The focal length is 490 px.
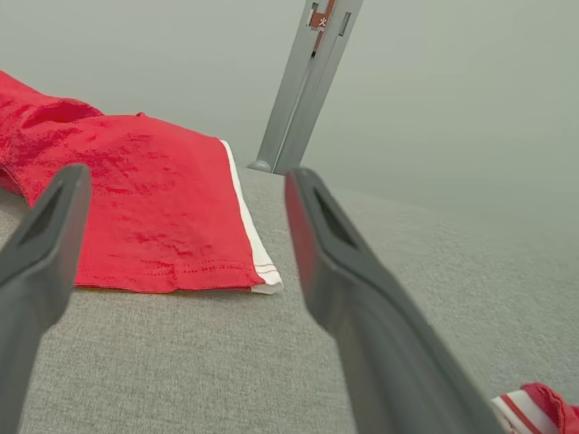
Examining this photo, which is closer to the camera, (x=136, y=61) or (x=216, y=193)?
(x=216, y=193)

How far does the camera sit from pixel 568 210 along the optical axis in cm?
95.8

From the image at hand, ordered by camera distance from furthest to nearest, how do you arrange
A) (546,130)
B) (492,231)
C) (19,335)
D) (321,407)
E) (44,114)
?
(546,130)
(492,231)
(44,114)
(321,407)
(19,335)

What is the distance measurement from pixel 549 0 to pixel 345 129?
0.329 meters

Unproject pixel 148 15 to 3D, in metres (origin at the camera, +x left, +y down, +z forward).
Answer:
(0.201, -0.297, 0.671)

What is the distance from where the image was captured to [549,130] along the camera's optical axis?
867 mm

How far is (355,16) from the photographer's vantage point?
2.368 feet

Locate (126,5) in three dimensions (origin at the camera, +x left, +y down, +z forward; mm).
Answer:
(233, -310, 657)

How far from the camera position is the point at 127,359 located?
25.6cm

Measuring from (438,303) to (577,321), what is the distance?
122 mm

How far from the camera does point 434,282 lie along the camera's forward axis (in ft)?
1.360

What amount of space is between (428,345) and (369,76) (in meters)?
0.745

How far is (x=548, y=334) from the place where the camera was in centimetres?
40.6

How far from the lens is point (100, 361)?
249mm

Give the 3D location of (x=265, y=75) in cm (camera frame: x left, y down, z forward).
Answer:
(3.5, -21.9, 75.0)

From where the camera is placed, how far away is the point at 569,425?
0.955ft

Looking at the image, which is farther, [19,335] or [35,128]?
[35,128]

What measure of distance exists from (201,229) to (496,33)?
632 millimetres

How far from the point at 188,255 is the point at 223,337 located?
0.056 metres

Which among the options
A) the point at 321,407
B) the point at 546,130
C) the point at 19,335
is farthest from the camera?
the point at 546,130

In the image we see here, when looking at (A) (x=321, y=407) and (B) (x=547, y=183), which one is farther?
(B) (x=547, y=183)

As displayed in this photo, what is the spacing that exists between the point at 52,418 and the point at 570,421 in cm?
25.7

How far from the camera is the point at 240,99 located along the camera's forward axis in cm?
76.6
